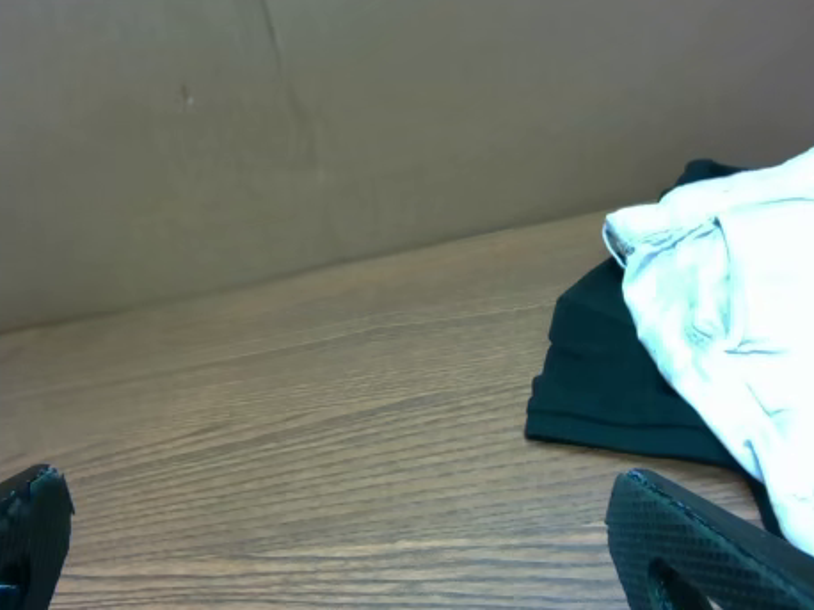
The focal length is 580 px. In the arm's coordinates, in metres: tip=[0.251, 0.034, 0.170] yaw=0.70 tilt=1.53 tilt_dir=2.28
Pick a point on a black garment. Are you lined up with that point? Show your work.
Black garment: at (605, 404)
Spot straight below the gripper: below the picture
Gap right in the picture: about 0.111 m
Gap up in the picture: about 0.202 m
Picture right, in the arm's axes = (cos(yaw), sin(yaw)) = (cos(0.70), sin(0.70)) = (0.765, 0.644)
Picture up, in the arm's axes = (-sin(yaw), cos(yaw)) = (-0.644, 0.765)
Move = gap right * picture right + gap up * picture up = 0.111 * (0.765, 0.644) + 0.202 * (-0.644, 0.765) = (-0.045, 0.226) m
Target = tip + move = (0.251, 0.034) + (-0.045, 0.226) = (0.206, 0.260) m
Length of the move = sqrt((-0.045)^2 + 0.226^2) = 0.230 m
Lined up (within 0.02 m)? 0.230 >= 0.02, so no
